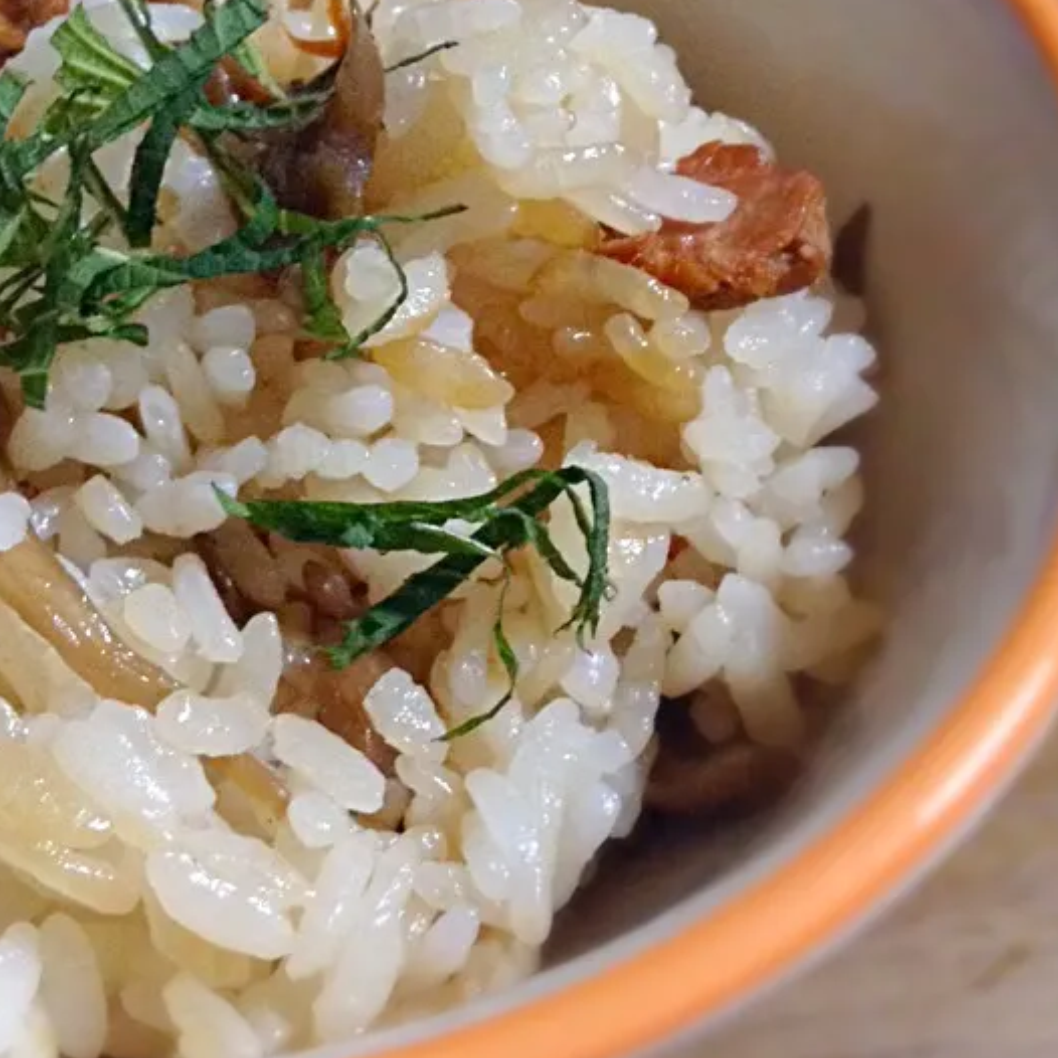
distance camera the browned chicken piece @ (743, 238)
Answer in centimeters. Say it as you would aloud.
eighteen centimetres
distance from camera to the green herb garnish @ (75, 220) (centimeters)? Say it as you would aloud.
seventeen centimetres
Can you tell me whether point (306, 815) or point (717, 976) is closer to the camera?
point (717, 976)
Please report the distance between the lens and point (208, 204). Answer in centimeters. Say it as you would aloud.
eighteen centimetres
